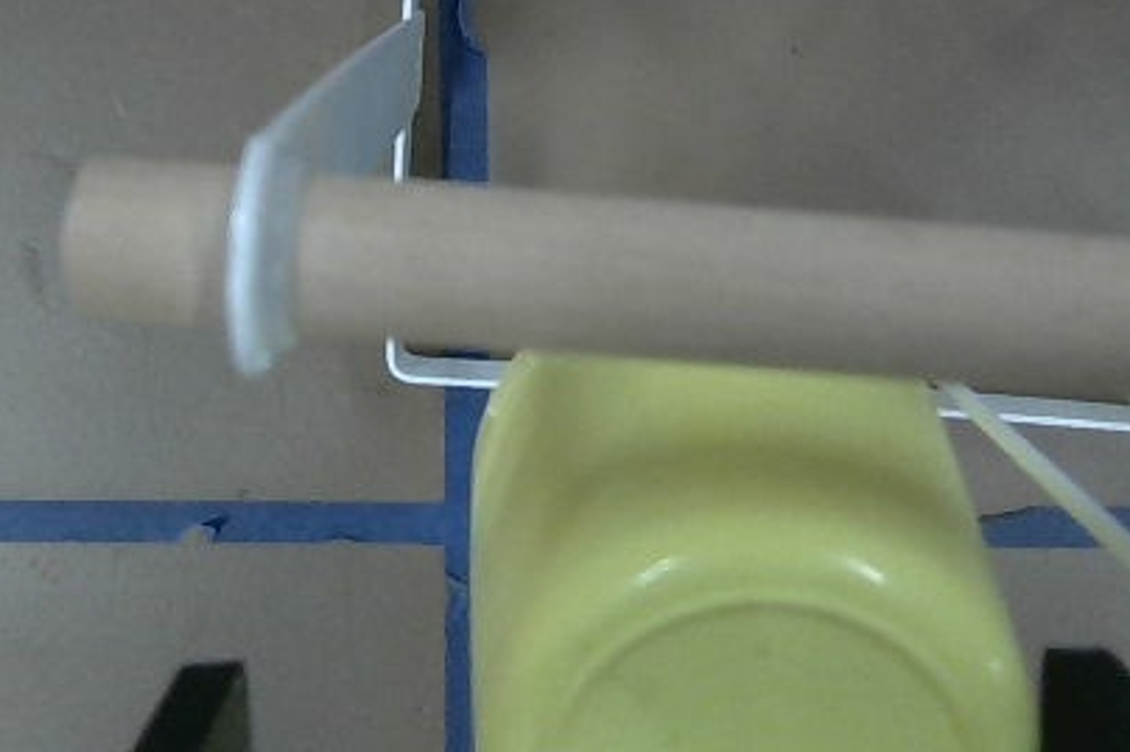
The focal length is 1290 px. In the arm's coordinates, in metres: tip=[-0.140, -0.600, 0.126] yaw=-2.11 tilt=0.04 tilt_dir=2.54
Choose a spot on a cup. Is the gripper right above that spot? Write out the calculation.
Cup: pixel (759, 661)
Spot straight below the gripper: (638, 692)
Gap right in the picture ≈ 0.009 m
Gap up in the picture ≈ 0.020 m
Picture right, in the arm's axes = (cos(yaw), sin(yaw)) = (cos(-2.11), sin(-2.11)) = (-0.513, -0.858)
Picture up, in the arm's axes = (-sin(yaw), cos(yaw)) = (0.858, -0.513)
Move = gap right × picture right + gap up × picture up = 0.009 × (-0.513, -0.858) + 0.020 × (0.858, -0.513) = (0.013, -0.018) m
New position = tip + move = (-0.140, -0.600) + (0.013, -0.018) = (-0.127, -0.618) m
Length of the move = √(0.013² + (-0.018)²) = 0.022 m
Lined up (within 0.02 m)? 0.022 ≥ 0.02, so no
